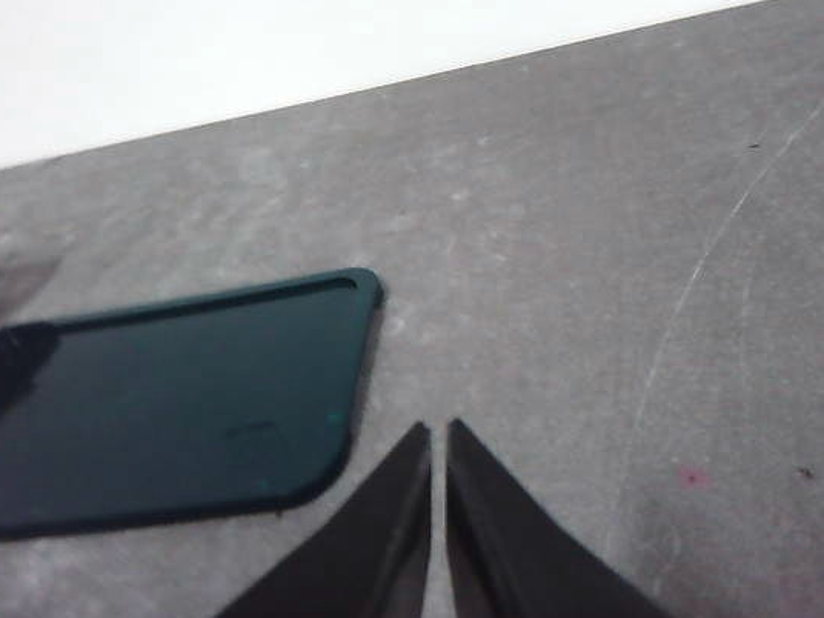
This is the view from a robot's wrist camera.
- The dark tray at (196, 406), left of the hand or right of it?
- Left.
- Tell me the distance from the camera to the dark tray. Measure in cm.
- Roughly 34.2 centimetres.
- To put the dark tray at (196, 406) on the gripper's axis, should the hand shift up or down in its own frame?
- Down.
